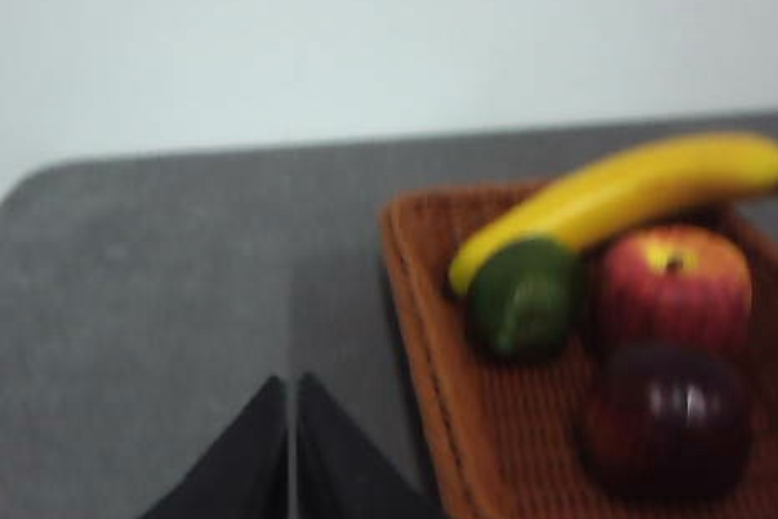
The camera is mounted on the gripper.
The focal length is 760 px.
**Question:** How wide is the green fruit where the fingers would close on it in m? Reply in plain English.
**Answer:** The breadth of the green fruit is about 0.055 m.

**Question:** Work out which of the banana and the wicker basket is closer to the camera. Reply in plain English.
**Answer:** Comparing how far the banana and the wicker basket are from the camera, the nearer is the wicker basket.

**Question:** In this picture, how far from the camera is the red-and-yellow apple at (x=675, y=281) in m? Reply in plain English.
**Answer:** Seen from the camera, the red-and-yellow apple at (x=675, y=281) lies at a depth of 0.342 m.

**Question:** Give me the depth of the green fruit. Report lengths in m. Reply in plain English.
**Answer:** Relative to the camera, the green fruit sits at a depth of 0.373 m.

